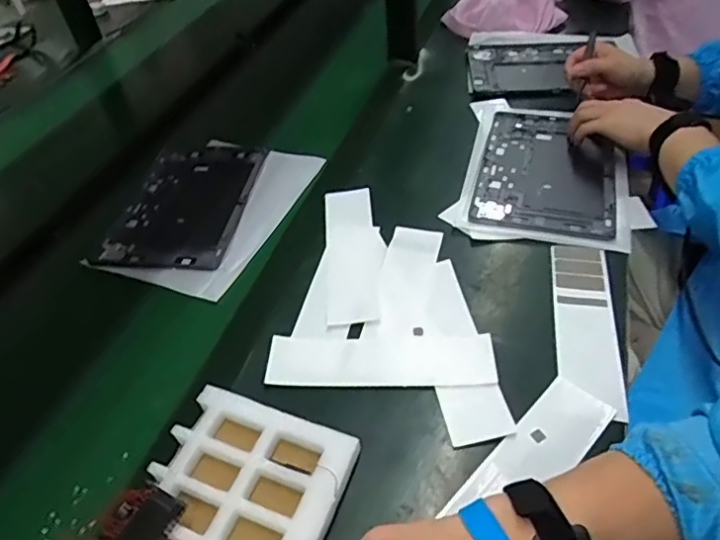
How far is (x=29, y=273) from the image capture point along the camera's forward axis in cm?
71.4

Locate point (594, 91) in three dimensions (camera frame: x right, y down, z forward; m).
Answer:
(0.340, -0.258, 0.810)

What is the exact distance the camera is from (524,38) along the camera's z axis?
98.1 cm

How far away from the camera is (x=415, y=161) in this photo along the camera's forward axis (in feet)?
2.51

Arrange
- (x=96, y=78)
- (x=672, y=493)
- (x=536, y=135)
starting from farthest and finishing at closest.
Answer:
(x=96, y=78) > (x=536, y=135) > (x=672, y=493)

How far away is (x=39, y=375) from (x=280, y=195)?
1.247 feet

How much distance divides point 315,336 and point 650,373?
41.8 centimetres

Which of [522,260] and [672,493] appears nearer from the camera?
[672,493]

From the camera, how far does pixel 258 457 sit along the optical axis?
0.46 meters

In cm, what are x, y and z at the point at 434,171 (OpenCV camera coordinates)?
(10.2, -13.4, 76.1)

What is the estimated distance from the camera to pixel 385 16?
2.915 feet

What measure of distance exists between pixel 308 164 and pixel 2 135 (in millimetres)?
698

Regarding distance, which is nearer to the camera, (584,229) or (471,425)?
(471,425)

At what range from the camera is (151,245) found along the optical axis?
0.69 m

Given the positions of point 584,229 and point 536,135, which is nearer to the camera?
point 584,229

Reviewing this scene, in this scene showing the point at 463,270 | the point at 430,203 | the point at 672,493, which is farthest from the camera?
the point at 430,203

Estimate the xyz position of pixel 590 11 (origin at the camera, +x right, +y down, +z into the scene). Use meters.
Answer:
(0.469, -0.525, 1.136)

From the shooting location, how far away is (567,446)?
0.47 m

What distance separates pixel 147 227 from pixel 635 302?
0.72 meters

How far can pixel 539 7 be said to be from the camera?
38.13 inches

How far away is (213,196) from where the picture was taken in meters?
0.75

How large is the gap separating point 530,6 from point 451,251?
0.58 m

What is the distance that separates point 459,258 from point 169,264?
339 mm
